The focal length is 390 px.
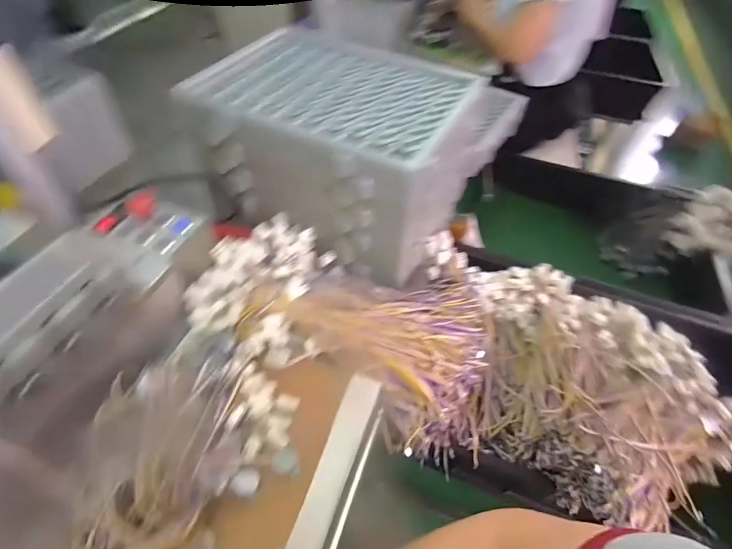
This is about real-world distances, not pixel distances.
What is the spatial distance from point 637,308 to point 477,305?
1.146 ft

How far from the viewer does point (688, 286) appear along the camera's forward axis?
1.134 m

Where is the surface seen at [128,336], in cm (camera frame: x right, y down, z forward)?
(-26.0, 6.8, 42.9)

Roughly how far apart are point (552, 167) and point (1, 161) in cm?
122.2

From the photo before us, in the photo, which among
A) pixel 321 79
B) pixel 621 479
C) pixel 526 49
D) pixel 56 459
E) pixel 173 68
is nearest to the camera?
pixel 56 459

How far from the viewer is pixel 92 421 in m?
0.397

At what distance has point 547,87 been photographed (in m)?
1.146

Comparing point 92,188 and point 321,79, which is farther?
point 92,188

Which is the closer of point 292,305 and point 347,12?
point 292,305

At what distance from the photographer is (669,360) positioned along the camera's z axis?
68.0 cm

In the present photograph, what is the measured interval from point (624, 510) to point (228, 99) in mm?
761

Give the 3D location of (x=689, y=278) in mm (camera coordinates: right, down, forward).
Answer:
(929, 13, 1127)

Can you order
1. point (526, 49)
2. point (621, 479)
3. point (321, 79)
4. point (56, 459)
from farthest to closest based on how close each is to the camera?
point (526, 49) > point (321, 79) > point (621, 479) > point (56, 459)

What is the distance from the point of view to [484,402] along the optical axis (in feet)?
2.232

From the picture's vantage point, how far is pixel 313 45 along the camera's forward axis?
0.713 m

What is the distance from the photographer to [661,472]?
1.794ft

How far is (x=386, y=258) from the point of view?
2.001ft

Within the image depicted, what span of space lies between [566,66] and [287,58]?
0.852m

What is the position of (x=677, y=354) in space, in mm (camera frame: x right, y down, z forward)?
(544, 140, 686)

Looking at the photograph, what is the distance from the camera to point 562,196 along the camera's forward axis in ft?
3.867

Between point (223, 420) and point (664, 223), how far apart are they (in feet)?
3.690

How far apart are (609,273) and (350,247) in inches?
34.06

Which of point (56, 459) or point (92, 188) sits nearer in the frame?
point (56, 459)
